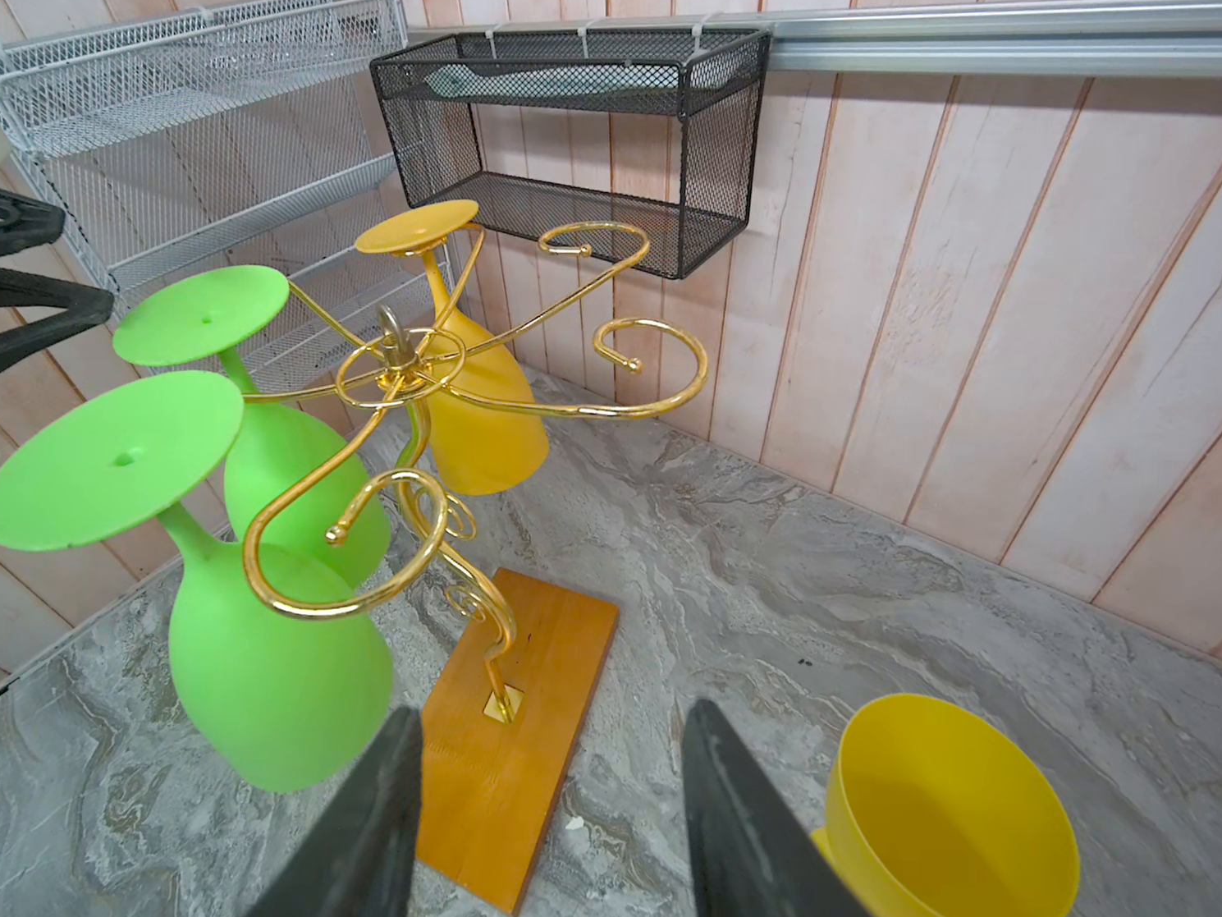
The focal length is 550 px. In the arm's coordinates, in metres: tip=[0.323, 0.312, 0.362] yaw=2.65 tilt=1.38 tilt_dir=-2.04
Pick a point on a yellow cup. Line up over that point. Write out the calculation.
Yellow cup: pixel (945, 837)
Going straight down, the gripper lands: below the image
Error right in the image ≈ 0.165 m
Error up in the image ≈ 0.056 m
Image right, in the arm's axes = (cos(yaw), sin(yaw)) = (cos(2.65), sin(2.65)) = (-0.882, 0.472)
Image up, in the arm's axes = (-sin(yaw), cos(yaw)) = (-0.472, -0.882)
Move = error right · image right + error up · image up = 0.165 · (-0.882, 0.472) + 0.056 · (-0.472, -0.882) = (-0.172, 0.028) m
Target = tip + move = (0.323, 0.312) + (-0.172, 0.028) = (0.151, 0.340) m
Distance to move = √((-0.172)² + 0.028²) = 0.174 m
Already lined up (within 0.02 m)? 0.174 ≥ 0.02, so no
